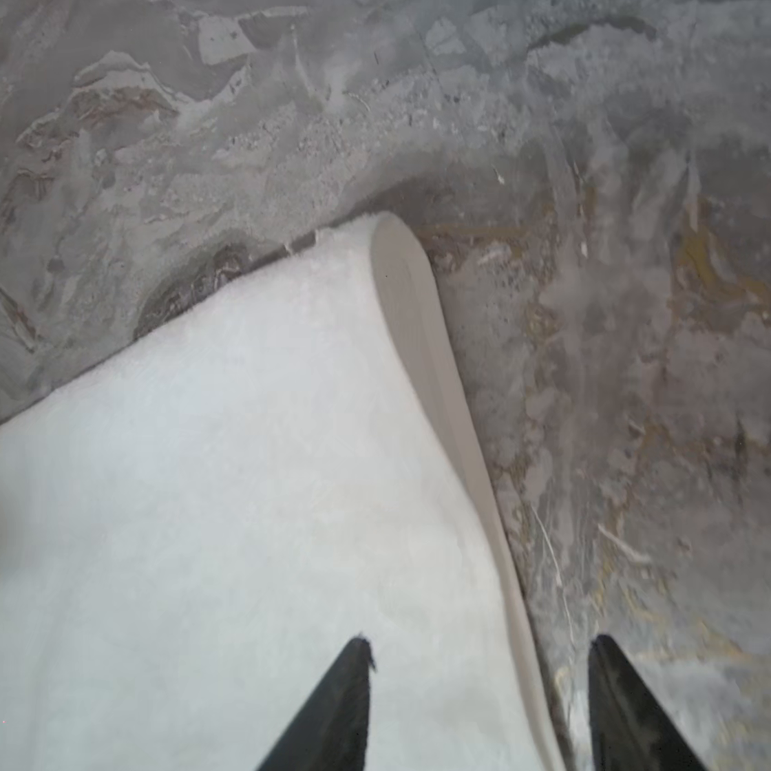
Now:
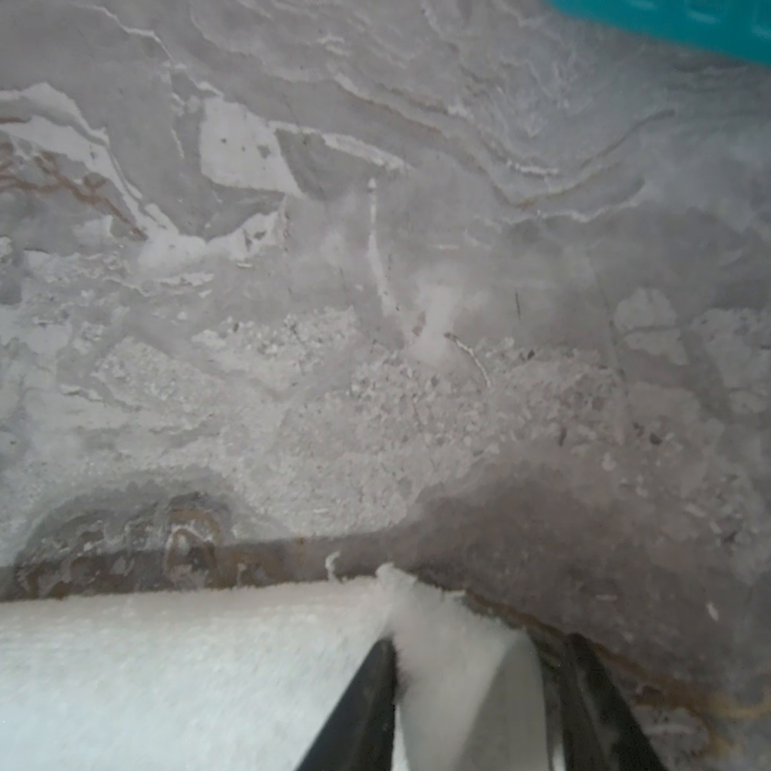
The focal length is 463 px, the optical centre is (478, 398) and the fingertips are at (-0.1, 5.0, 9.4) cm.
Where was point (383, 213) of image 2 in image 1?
[300, 41]
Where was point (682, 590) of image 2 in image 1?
[484, 175]
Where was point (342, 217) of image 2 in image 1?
[280, 53]
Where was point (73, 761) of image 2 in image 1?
[179, 419]
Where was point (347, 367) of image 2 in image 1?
[295, 135]
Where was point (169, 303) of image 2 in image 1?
[196, 144]
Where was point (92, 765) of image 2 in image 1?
[192, 418]
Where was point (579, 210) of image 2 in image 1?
out of view
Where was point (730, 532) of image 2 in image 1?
[502, 131]
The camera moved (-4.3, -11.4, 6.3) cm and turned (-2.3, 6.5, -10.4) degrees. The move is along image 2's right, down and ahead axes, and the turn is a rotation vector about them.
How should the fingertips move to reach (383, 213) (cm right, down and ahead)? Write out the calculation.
Same point in image 1: (300, 41)
Lens distortion: small, but non-square pixels can throw off triangulation
Depth: about 11.0 cm
Right of the camera: about -2.3 cm
Down from the camera: about -4.1 cm
Offset = (right, down, depth) - fingertips = (-2.3, -4.1, 11.0) - (-0.1, 5.0, 9.4) = (-2.2, -9.1, 1.6) cm
Between the fingers? no
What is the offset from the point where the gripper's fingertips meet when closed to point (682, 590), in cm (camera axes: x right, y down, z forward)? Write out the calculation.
Same point in image 1: (484, 175)
Lens distortion: small
With the camera's turn undone = (484, 175) rotated by (2.3, -6.5, 10.4) degrees = (474, 152)
Shift in y = 152 - 590 = -438 px
Pixels from centre = 152 - 398 = -246 px
Depth = (focal length * move down - pixels from centre * move ahead) / shift = (463 * (-11.4) - (-246) * 6.3) / (-438) = (-5278.2 - (-1549.8)) / (-438) = -3728.4 / (-438) = 8.5 cm
Right of the camera: about 3.8 cm
Down from the camera: about 3.3 cm
Offset = (right, down, depth) - fingertips = (3.8, 3.3, 8.5) - (-0.1, 5.0, 9.4) = (3.9, -1.7, -0.9) cm
Between the fingers? no
